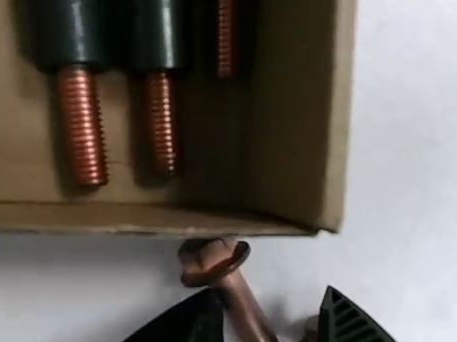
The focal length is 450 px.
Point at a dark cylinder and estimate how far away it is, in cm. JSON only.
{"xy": [68, 30], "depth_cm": 11.0}
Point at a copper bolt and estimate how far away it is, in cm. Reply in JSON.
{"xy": [77, 82], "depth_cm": 11.5}
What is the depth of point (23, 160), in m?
0.125
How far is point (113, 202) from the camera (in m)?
0.127
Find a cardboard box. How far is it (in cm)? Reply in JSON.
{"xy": [265, 139], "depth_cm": 11.4}
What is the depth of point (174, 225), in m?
0.086
